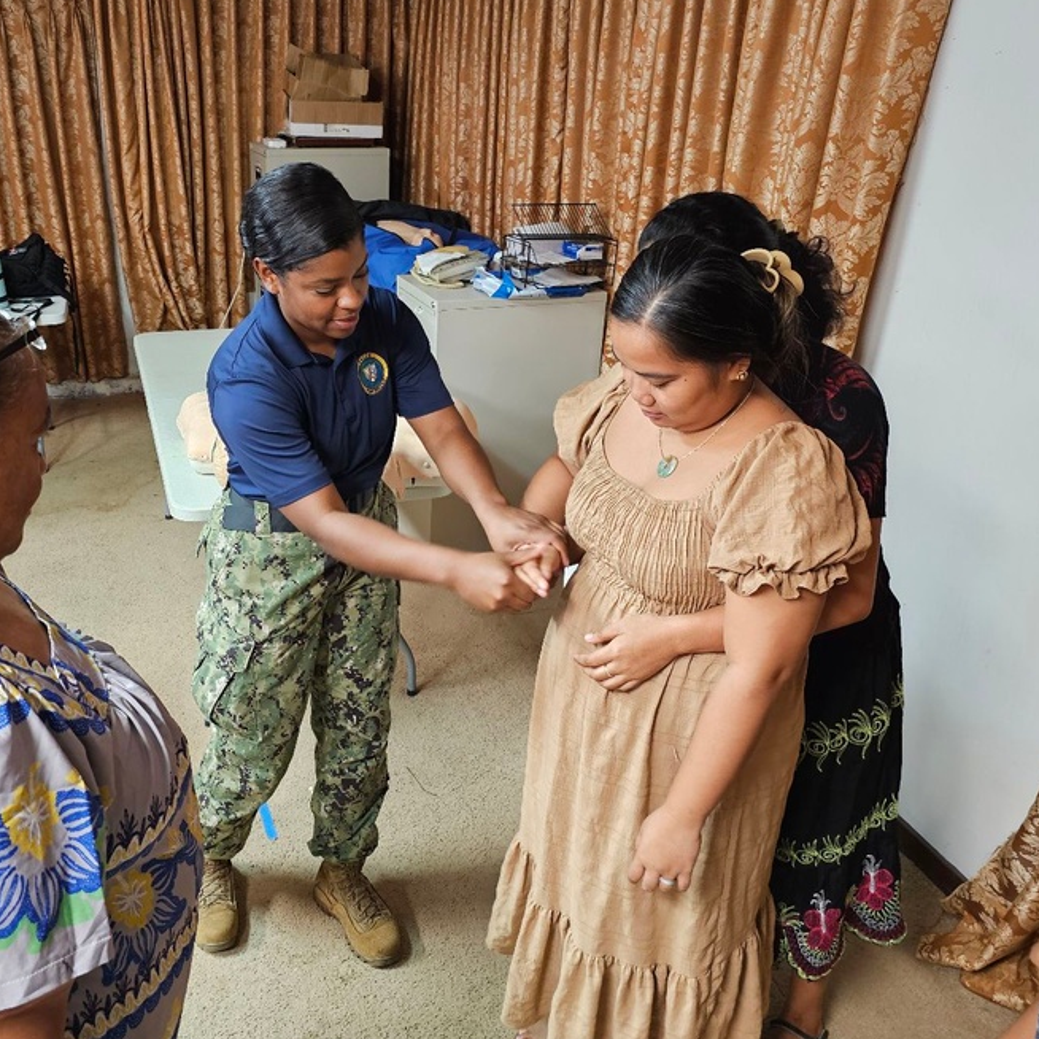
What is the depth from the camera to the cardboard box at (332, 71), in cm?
438.7
